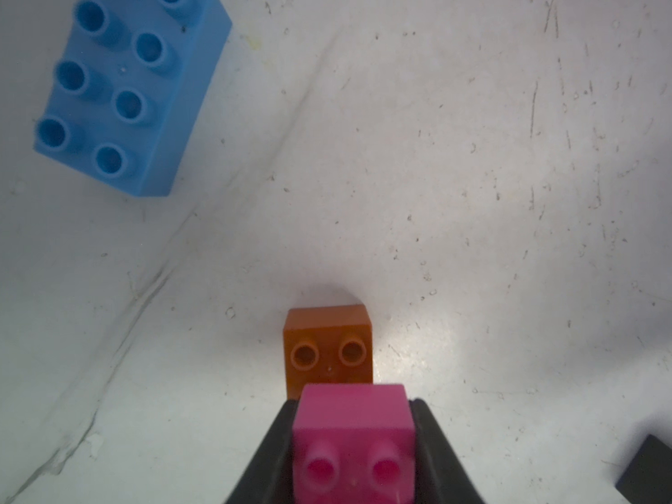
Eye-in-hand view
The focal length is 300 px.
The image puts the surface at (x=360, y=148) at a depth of 12 centimetres.
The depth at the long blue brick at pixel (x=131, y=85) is 9 centimetres.
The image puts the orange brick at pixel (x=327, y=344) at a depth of 11 centimetres.
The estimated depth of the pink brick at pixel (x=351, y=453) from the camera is 8 centimetres.
